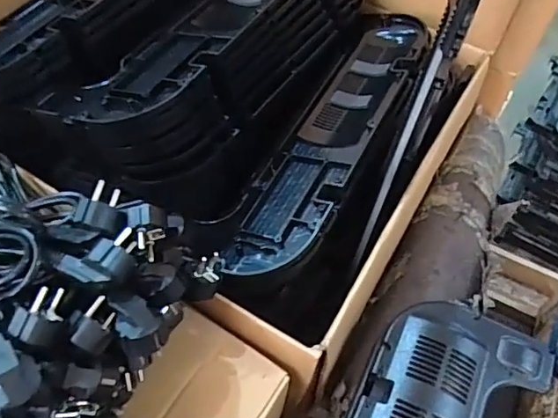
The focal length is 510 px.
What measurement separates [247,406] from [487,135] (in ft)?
1.777

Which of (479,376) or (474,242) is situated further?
(474,242)

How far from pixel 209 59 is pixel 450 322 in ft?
1.241

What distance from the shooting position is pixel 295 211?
544 millimetres

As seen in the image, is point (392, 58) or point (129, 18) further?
point (392, 58)

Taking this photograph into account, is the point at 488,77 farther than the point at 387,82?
Yes

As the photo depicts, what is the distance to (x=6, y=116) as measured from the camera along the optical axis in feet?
1.898

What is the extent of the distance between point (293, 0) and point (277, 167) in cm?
21.7

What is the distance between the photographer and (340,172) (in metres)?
0.564

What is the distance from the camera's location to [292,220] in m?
0.535

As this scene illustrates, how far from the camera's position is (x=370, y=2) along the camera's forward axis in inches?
30.14

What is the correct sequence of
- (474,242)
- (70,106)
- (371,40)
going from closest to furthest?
(70,106), (474,242), (371,40)

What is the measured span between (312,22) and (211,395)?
0.474 m

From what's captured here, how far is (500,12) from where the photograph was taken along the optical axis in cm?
69.4

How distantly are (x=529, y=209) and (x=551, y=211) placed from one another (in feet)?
0.191

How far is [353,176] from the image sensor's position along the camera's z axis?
566 millimetres

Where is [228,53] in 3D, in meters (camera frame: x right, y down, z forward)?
(-0.056, -0.172, 0.558)

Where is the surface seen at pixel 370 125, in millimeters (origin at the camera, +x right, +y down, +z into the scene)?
(110, -100, 603)

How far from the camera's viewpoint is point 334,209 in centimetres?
54.6

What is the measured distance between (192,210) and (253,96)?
15.5cm

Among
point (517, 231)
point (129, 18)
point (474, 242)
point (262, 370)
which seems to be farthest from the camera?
point (517, 231)

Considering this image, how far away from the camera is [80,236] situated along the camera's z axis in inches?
15.71

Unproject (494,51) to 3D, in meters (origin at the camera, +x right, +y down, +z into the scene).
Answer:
(0.315, -0.230, 0.738)
